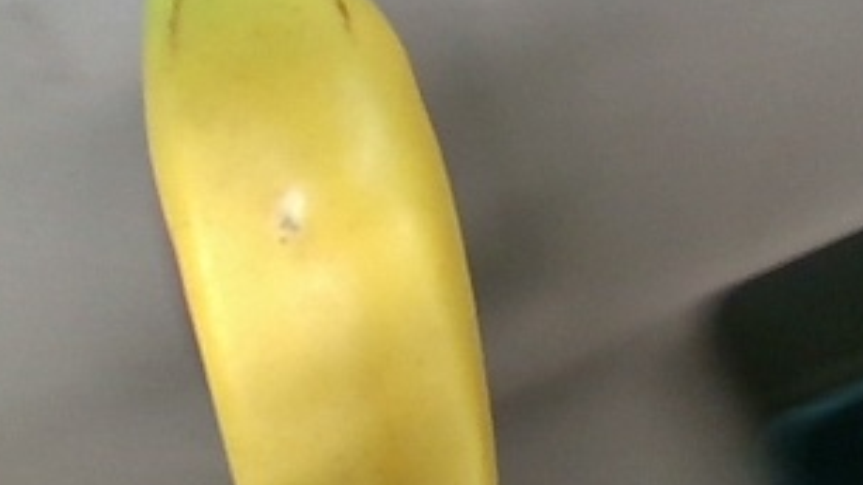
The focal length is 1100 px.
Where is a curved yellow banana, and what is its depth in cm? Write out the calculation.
Pixel: (305, 198)
Edges: (211, 380), (479, 339)
Apparent size = sqrt((479 - 211)**2 + (380 - 339)**2) = 271 px
Real size ~ 3.2 cm
Distance = focal length * real size / apparent size = 1100 * 3.2 / 271 = 13.0 cm
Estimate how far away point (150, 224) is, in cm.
34.5
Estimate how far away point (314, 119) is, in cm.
12.0
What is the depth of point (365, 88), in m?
0.12
